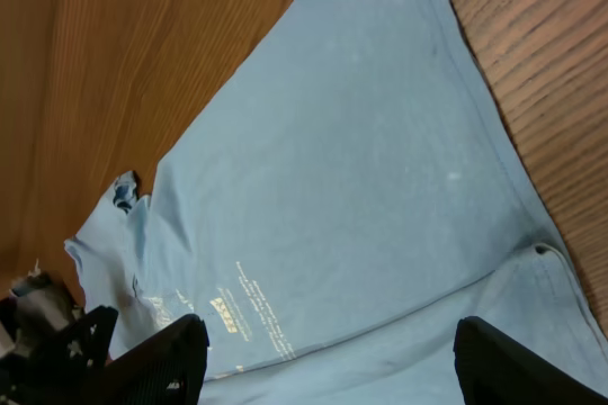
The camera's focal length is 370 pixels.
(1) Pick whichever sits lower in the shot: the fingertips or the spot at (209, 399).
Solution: The spot at (209, 399).
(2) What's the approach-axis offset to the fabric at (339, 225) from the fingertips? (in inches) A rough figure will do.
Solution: ~7 inches.
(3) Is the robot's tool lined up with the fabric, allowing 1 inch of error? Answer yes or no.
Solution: No.
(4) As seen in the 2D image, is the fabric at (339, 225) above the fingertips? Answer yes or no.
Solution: Yes.
